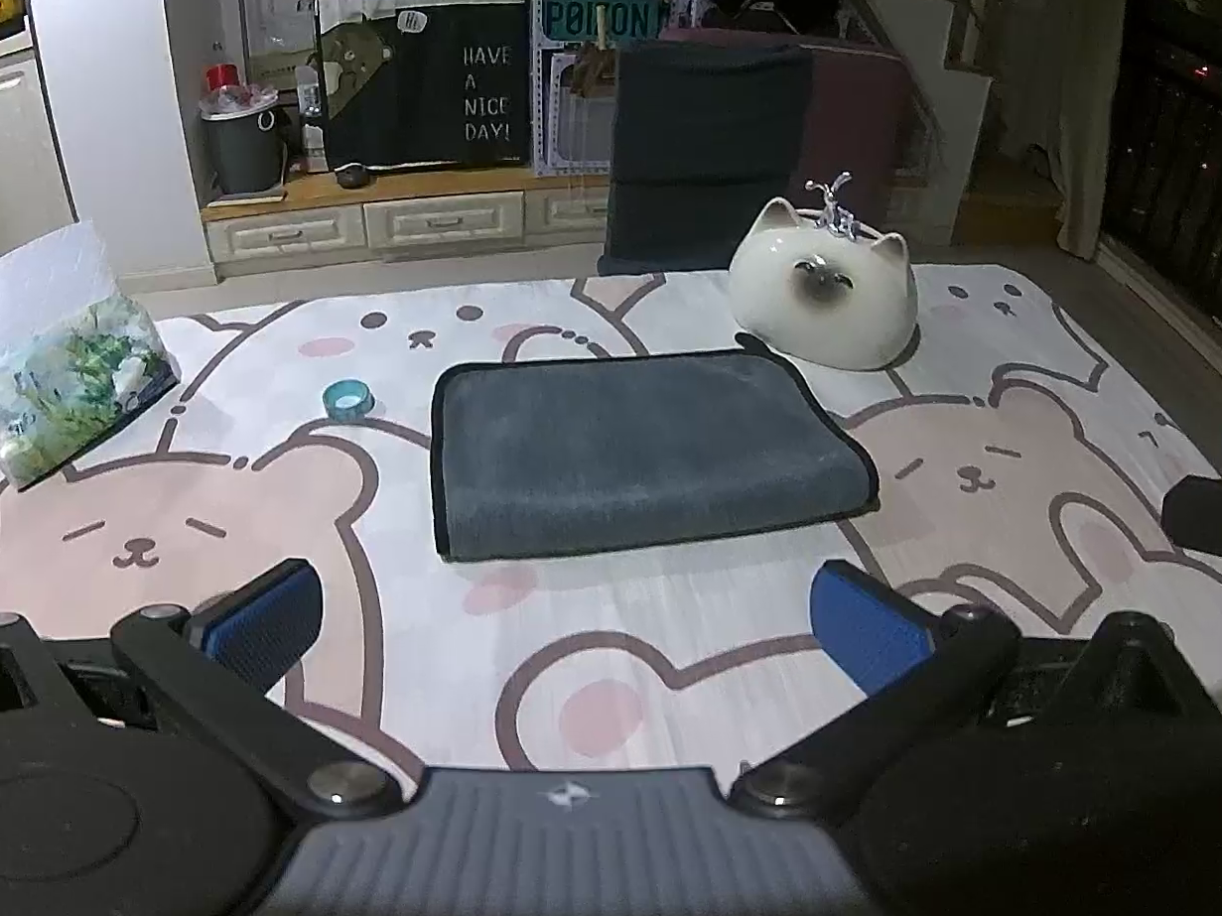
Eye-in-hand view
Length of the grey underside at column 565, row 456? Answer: I'd put the grey underside at column 565, row 456 at 28.8 cm.
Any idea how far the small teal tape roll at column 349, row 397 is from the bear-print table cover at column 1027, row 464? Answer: Estimated: 56.0 cm.
